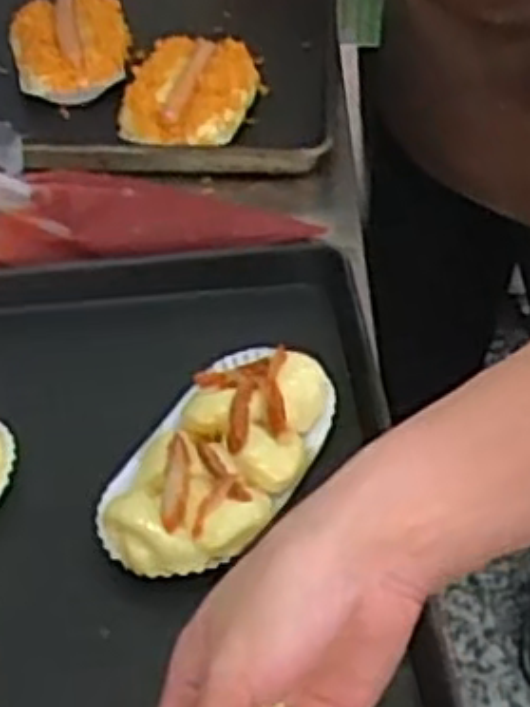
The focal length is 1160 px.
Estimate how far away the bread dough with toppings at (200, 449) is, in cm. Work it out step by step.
Edge pixels: (310, 355), (132, 574)
Physical span ≈ 16.2 cm
Span in the image = √((310 - 132)² + (574 - 355)²) = 282 px
Depth = focal length × physical span / span in the image = 1160 × 16.2 / 282 = 66.6 cm
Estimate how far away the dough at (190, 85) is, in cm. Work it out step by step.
Edge pixels: (124, 91), (260, 91)
Physical span ≈ 11.8 cm
Span in the image = 260 - 124 = 136 px
Depth = focal length × physical span / span in the image = 1160 × 11.8 / 136 = 100.6 cm
